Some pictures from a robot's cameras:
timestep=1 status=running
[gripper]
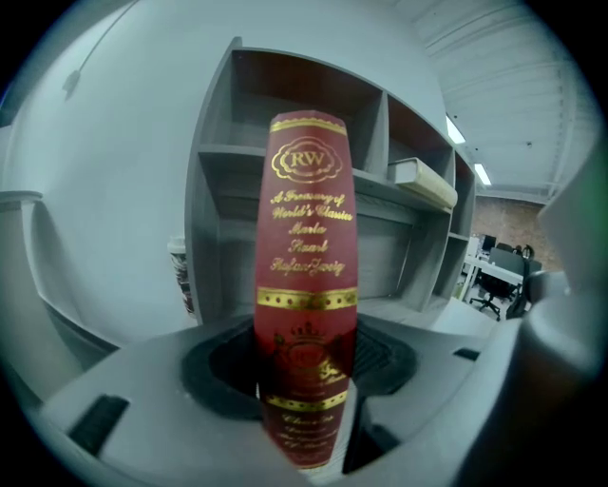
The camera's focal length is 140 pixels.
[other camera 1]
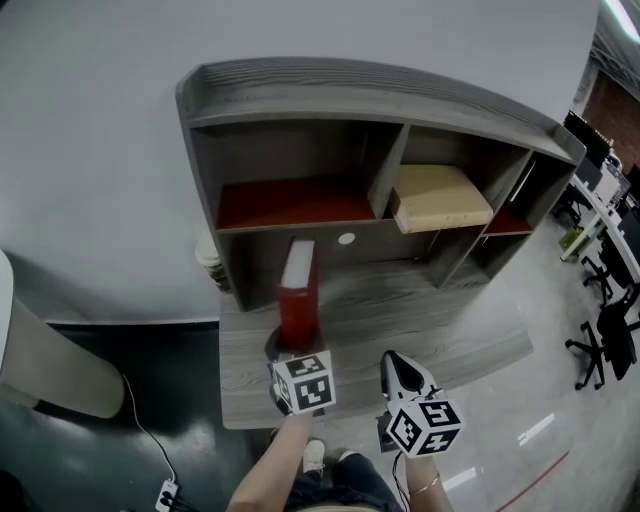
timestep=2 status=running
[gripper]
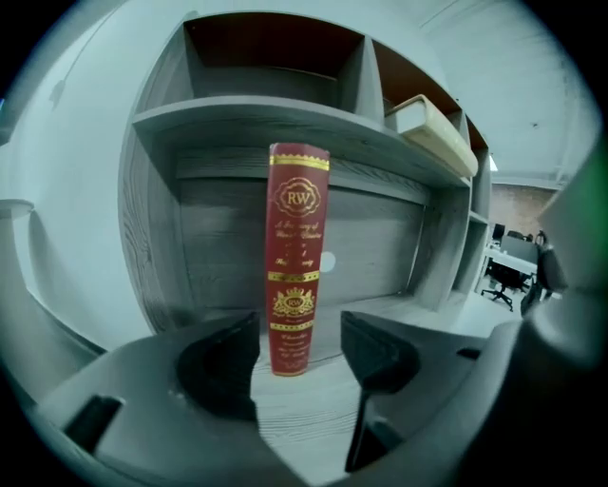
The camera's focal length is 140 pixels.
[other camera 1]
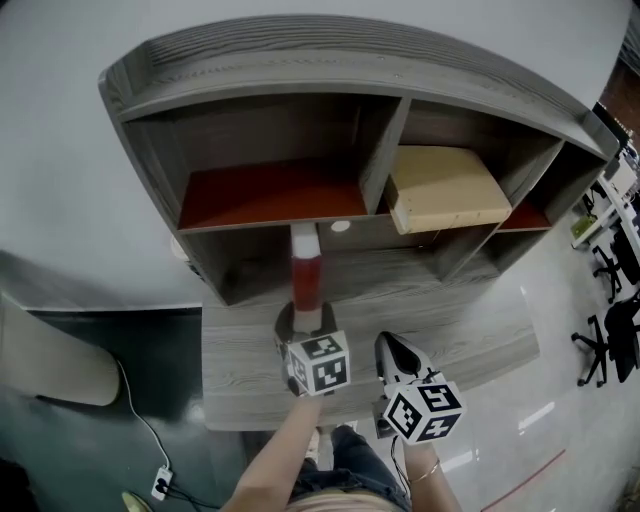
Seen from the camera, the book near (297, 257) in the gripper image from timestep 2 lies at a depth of 4.5 inches.
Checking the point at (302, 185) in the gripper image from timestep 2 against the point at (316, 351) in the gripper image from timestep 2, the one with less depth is the point at (302, 185) in the gripper image from timestep 2.
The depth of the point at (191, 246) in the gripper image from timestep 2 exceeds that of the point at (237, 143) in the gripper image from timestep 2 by 2.0 inches.
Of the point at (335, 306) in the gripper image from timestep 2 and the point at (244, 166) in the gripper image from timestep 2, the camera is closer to the point at (244, 166) in the gripper image from timestep 2.
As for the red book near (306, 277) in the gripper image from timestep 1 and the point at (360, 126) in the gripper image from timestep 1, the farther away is the point at (360, 126) in the gripper image from timestep 1.
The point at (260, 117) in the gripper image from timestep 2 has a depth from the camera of 5.0 inches.
